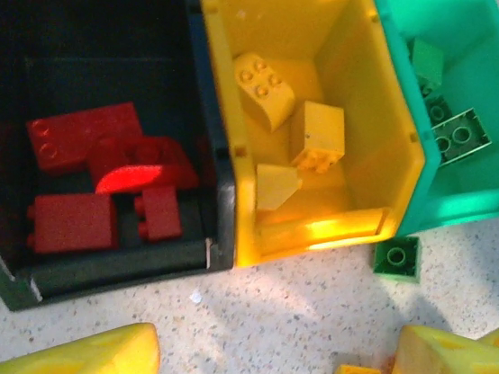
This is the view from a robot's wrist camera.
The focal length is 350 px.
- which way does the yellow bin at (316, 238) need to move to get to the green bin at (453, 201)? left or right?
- Right
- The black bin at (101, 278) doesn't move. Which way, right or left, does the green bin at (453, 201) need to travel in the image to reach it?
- Left
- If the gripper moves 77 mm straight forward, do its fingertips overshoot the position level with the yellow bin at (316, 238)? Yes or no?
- No
